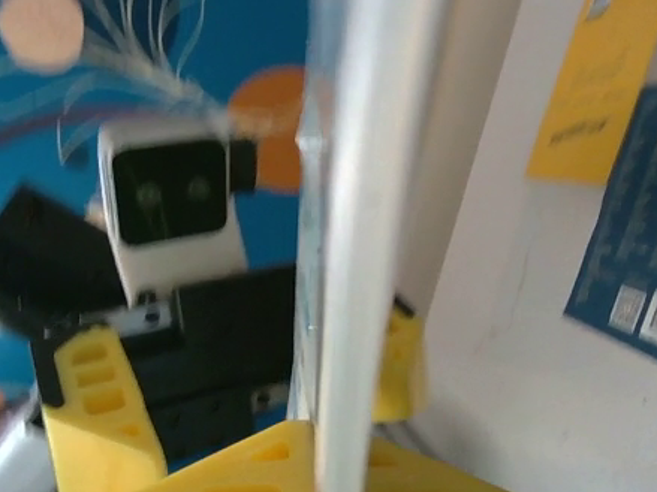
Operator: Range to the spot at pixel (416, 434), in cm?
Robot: Looks like 68.6 centimeters.
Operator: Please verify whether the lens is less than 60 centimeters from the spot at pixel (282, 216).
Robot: no
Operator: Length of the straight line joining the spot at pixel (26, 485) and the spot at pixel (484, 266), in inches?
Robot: My estimate is 18.5 inches.
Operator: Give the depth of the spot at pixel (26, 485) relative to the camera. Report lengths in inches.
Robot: 17.1 inches, roughly.
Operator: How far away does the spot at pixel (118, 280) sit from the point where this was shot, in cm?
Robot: Around 28.1 centimeters.
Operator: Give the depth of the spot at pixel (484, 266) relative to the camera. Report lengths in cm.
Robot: It's about 63.7 centimeters away.
